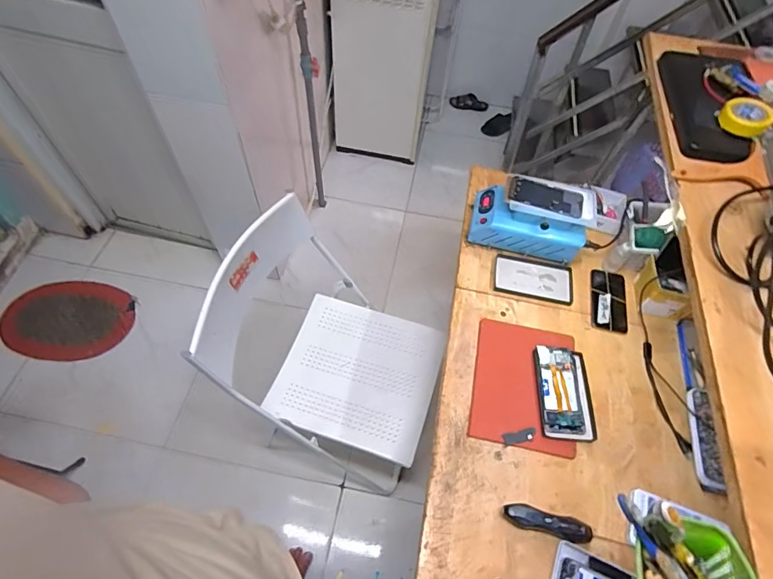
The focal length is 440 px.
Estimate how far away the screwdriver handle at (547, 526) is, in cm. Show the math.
Opposite edges: (502, 510), (593, 536)
True span ≈ 15.5 cm
Apparent span = √((593 − 502)² + (536 − 510)²) = 95 px
Depth = focal length × true span / apparent span = 440 × 15.5 / 95 = 71.8 cm
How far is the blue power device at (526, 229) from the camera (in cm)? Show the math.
Opposite edges: (471, 211), (585, 237)
True span ≈ 27.0 cm
Apparent span = √((585 − 471)² + (237 − 211)²) = 117 px
Depth = focal length × true span / apparent span = 440 × 27.0 / 117 = 101.5 cm
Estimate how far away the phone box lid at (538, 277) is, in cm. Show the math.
Opposite edges: (493, 272), (572, 287)
True span ≈ 18.2 cm
Apparent span = √((572 − 493)² + (287 − 272)²) = 80 px
Depth = focal length × true span / apparent span = 440 × 18.2 / 80 = 100.1 cm
